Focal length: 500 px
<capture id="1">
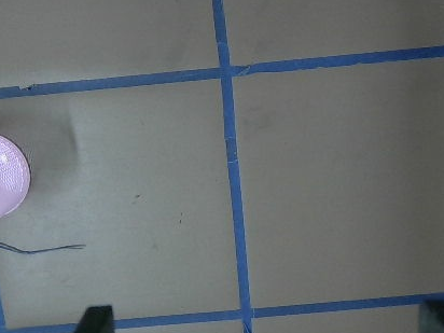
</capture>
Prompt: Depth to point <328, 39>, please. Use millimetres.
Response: About 448 millimeters from the camera.

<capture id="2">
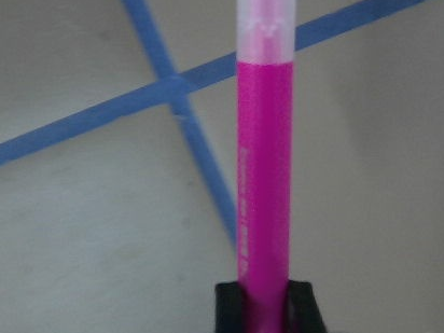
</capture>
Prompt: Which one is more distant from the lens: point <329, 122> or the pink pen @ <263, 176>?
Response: Point <329, 122> is further.

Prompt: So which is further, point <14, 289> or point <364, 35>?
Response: It would be point <14, 289>.

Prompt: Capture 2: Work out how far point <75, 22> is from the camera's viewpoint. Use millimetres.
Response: Around 219 millimeters.

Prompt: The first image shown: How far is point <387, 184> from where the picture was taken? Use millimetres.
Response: Its depth is about 478 millimeters.

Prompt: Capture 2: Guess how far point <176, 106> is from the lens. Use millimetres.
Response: 228 millimeters or so.

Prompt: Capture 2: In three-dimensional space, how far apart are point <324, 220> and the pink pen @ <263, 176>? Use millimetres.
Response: Best guess: 115 millimeters.

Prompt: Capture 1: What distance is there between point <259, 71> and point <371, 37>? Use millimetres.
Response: It's about 106 millimeters.

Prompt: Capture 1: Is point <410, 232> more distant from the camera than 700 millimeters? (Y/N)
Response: N

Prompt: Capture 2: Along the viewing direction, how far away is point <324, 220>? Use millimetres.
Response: Depth: 241 millimeters.

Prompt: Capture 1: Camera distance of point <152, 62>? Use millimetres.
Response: The camera is 456 millimeters from point <152, 62>.

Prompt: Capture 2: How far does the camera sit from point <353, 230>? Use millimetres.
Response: Roughly 242 millimeters from the viewpoint.

